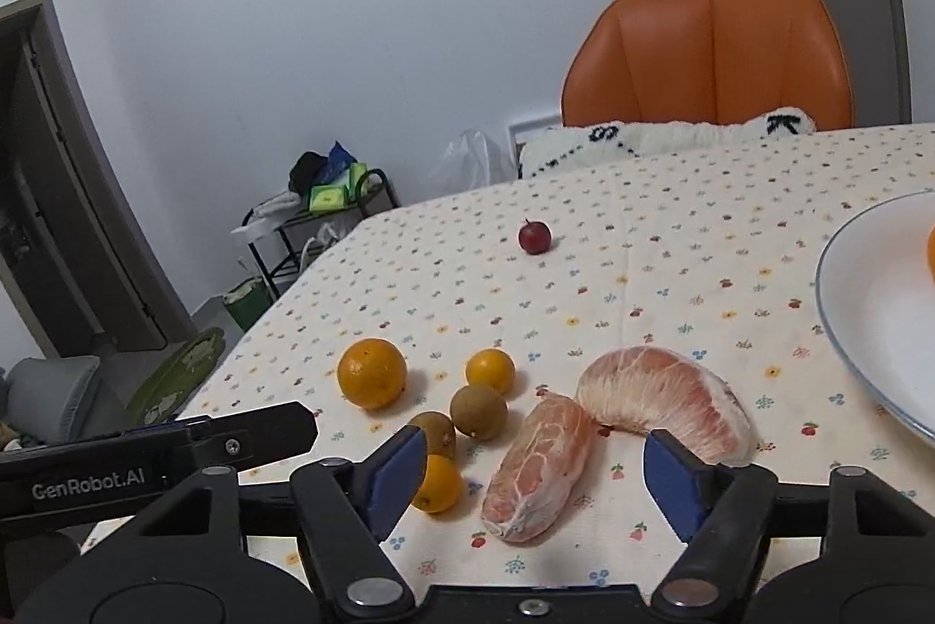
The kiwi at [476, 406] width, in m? approximately 0.027 m
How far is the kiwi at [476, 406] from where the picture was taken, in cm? approximately 23.8 cm
